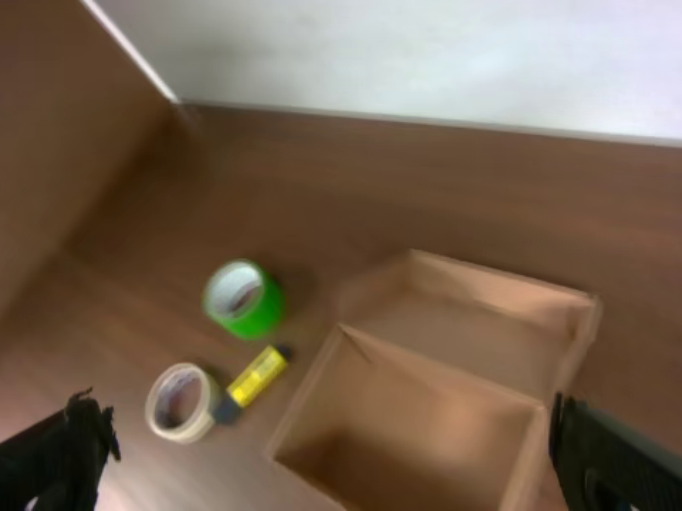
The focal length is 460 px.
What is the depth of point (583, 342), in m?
0.427
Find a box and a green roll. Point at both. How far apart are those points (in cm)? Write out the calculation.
Box: at (411, 433), depth ≈ 45.6 cm
Green roll: at (249, 312), depth ≈ 56.8 cm
Offset in the image plane ≈ 20.9 cm
Depth offset = 56.8 - 45.6 = 11.2 cm
Total distance = √(offset in the image plane² + depth offset²) = √(20.9² + 11.2²) = 23.7 cm
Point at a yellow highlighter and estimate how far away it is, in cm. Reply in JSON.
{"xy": [272, 361], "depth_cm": 55.5}
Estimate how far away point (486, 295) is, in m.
0.483
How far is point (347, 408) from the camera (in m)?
0.482
